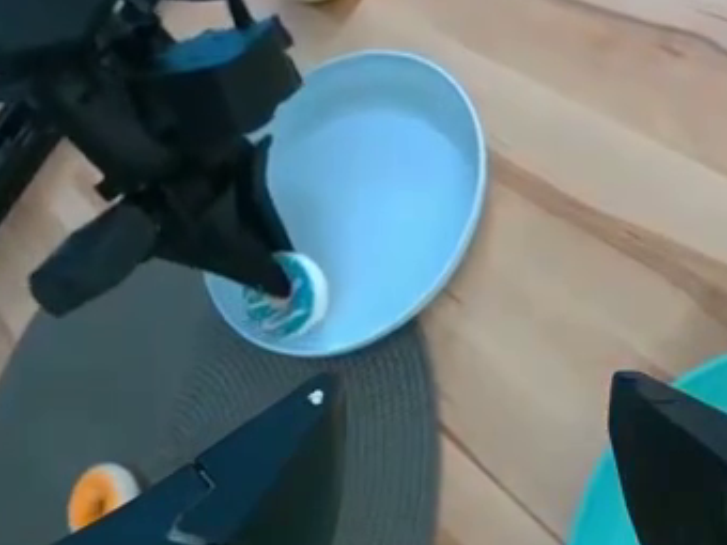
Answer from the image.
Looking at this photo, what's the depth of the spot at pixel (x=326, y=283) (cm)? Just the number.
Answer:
39.3
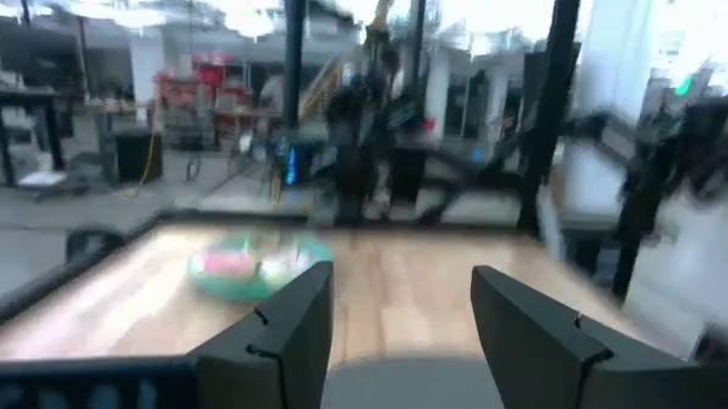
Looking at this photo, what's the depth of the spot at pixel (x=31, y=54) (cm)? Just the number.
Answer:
304.3
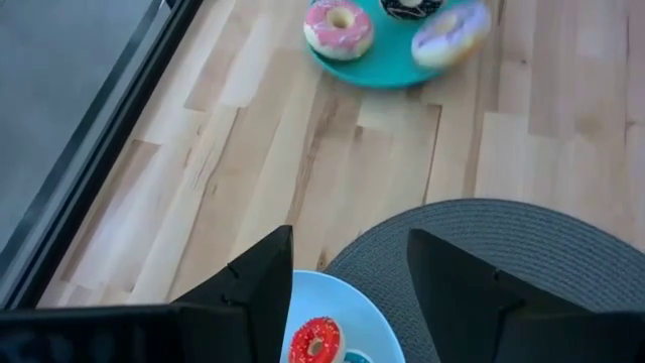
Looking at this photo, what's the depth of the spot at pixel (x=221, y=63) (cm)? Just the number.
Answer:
42.3
